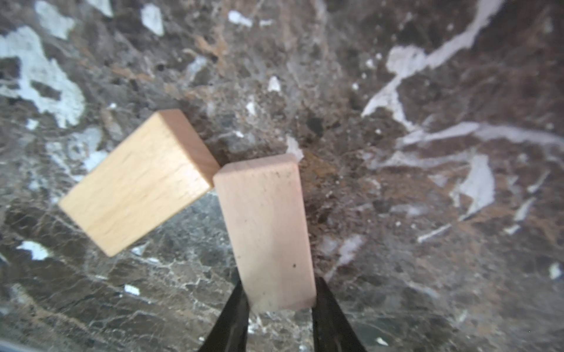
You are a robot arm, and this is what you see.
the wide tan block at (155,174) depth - 0.071 m
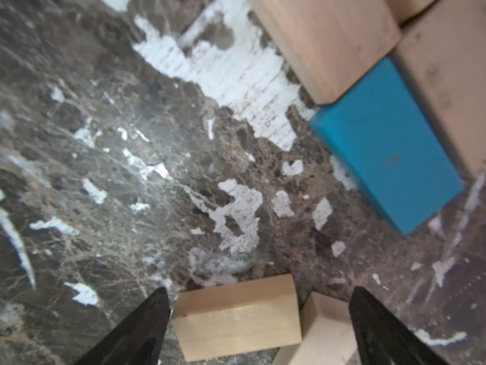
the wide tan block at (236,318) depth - 0.098 m
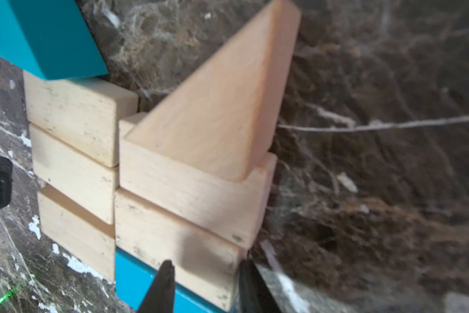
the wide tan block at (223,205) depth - 0.085 m
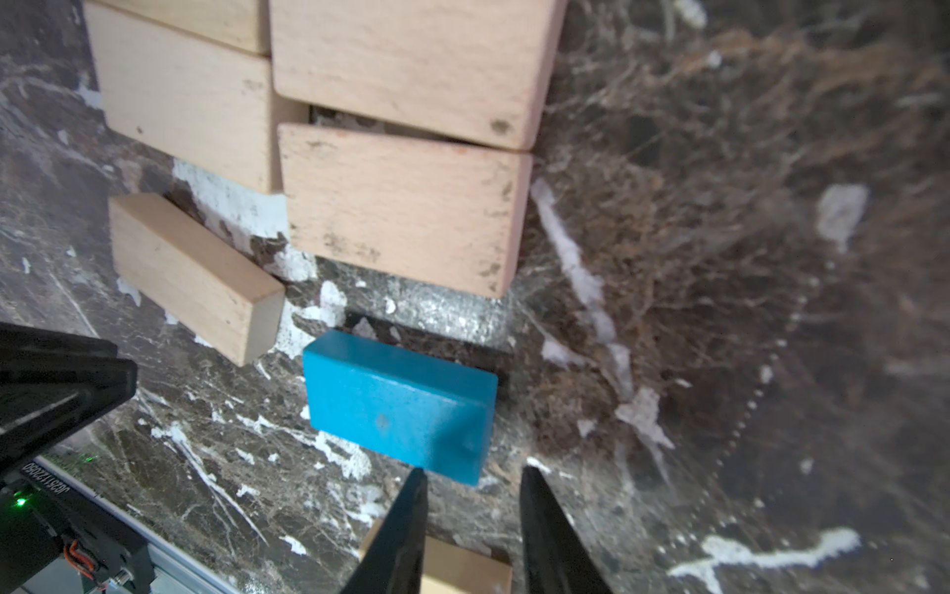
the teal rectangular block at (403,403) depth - 0.097 m
